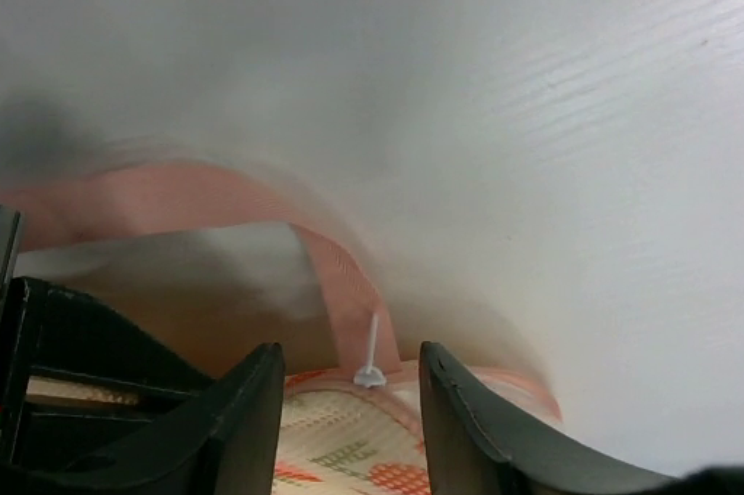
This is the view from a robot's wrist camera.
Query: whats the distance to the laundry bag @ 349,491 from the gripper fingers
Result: 3.1 inches
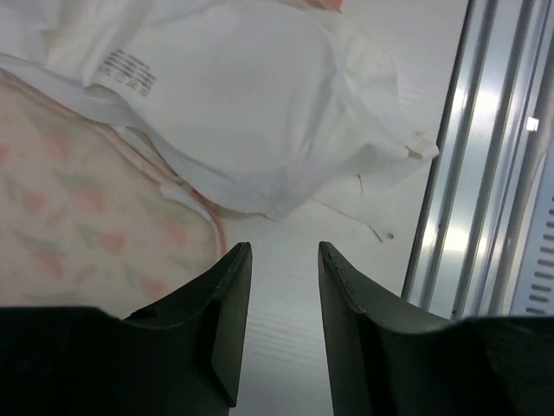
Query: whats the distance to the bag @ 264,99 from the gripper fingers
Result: 5.2 inches
